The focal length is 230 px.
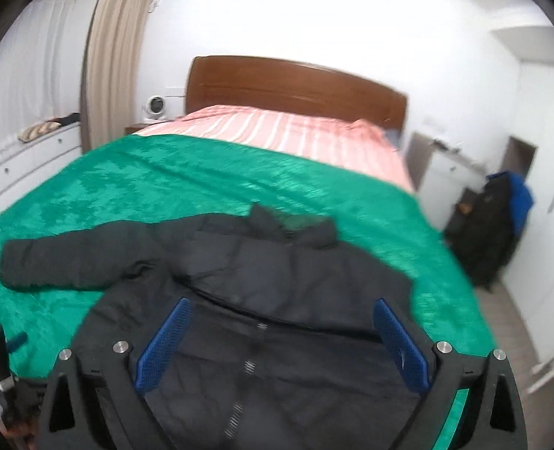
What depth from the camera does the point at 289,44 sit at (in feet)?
4.740

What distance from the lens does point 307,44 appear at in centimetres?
142.0

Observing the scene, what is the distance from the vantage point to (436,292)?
1.382ft

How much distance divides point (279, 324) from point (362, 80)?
1881 millimetres

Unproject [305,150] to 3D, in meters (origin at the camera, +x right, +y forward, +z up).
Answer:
(0.167, 1.294, 0.443)

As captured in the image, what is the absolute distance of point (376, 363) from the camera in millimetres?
252

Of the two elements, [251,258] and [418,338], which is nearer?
[418,338]

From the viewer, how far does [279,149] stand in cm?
127.6

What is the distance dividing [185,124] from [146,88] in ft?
3.745

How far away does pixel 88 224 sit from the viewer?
1.403 feet

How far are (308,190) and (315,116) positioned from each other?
117.6cm

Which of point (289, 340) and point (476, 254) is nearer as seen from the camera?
point (289, 340)

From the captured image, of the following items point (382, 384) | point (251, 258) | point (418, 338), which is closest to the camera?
point (418, 338)

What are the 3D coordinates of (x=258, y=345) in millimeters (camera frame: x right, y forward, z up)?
(-25, 269, -158)

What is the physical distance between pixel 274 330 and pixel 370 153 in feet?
4.759

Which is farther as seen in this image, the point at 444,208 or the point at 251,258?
the point at 444,208

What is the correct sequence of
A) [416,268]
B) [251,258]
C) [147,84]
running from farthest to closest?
1. [147,84]
2. [416,268]
3. [251,258]

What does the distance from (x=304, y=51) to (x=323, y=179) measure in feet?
4.463

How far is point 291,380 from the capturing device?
221mm

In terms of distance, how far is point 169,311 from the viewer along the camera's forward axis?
0.293 ft

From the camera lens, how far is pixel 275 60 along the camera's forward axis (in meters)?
1.504

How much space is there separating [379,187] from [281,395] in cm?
96.6

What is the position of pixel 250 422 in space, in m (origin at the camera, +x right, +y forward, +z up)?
(-0.029, 0.168, -0.203)
